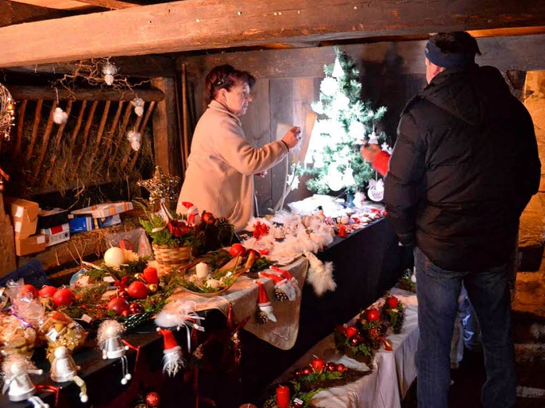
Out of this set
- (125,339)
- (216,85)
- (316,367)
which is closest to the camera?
(125,339)

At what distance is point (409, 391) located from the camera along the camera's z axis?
3.08 meters

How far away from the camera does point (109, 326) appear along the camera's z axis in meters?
1.64

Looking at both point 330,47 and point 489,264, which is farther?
point 330,47

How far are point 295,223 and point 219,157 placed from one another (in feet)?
1.92

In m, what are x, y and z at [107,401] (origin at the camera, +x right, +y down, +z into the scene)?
(-0.50, 0.60, 1.59)

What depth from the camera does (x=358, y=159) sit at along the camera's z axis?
3.88m

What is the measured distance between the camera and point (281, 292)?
7.32 ft

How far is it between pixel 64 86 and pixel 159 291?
2566 mm

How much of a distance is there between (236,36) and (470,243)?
4.10 feet

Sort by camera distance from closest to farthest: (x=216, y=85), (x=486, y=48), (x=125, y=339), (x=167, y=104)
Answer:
(x=125, y=339), (x=216, y=85), (x=486, y=48), (x=167, y=104)

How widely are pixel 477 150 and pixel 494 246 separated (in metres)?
0.40

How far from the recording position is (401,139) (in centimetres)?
200

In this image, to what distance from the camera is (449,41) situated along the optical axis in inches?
77.2

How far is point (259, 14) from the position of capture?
206 centimetres

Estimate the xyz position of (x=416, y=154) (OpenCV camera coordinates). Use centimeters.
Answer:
(54, -19, 197)

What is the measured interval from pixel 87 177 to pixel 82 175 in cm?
5

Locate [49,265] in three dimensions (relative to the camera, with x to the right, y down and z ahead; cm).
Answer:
(-172, 47, 404)

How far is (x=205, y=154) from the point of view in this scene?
9.94 ft

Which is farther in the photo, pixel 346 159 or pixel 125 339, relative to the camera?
pixel 346 159

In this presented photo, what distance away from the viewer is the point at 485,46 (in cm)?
354

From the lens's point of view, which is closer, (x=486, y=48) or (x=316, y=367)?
(x=316, y=367)

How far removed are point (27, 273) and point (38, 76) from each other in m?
1.91
